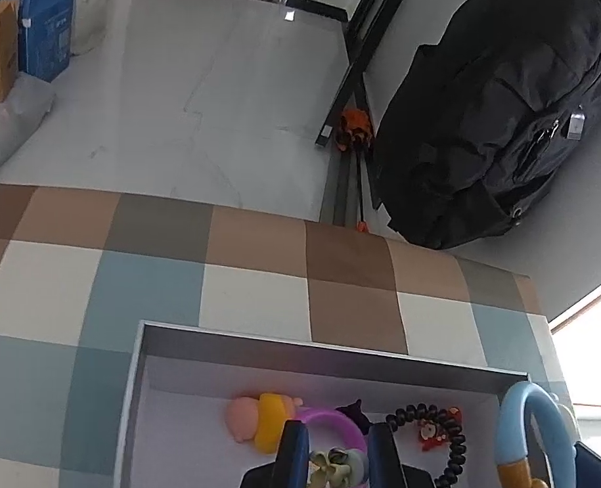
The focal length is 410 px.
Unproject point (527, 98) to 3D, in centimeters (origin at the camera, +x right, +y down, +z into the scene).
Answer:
(22.3, -16.2, 35.1)

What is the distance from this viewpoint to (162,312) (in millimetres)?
207

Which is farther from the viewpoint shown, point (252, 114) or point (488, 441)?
point (252, 114)

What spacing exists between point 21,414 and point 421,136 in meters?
0.482

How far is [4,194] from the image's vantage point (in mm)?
223

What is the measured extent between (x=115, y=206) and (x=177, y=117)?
2.936 ft

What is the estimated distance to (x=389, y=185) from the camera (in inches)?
21.74

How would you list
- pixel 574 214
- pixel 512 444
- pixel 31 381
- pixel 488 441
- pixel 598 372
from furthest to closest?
1. pixel 598 372
2. pixel 574 214
3. pixel 488 441
4. pixel 31 381
5. pixel 512 444

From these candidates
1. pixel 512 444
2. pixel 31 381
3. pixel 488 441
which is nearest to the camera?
pixel 512 444

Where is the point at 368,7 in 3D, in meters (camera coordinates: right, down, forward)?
(0.308, -1.252, 1.829)

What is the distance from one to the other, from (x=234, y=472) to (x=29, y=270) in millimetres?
160

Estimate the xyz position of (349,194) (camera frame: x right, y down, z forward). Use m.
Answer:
(0.119, -0.125, 0.992)

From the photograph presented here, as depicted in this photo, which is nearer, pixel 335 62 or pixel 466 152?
pixel 466 152

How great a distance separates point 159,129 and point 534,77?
897 millimetres

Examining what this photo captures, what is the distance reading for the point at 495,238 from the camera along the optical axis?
540 mm

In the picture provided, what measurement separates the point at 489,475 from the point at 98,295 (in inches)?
9.13

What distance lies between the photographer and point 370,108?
1.224 m

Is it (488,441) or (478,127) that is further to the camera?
(478,127)

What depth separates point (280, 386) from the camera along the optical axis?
0.170m

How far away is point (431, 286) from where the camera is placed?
0.281 metres

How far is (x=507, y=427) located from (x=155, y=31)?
1742 mm

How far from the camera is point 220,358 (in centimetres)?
15.4

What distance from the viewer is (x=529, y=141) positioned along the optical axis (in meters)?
0.380
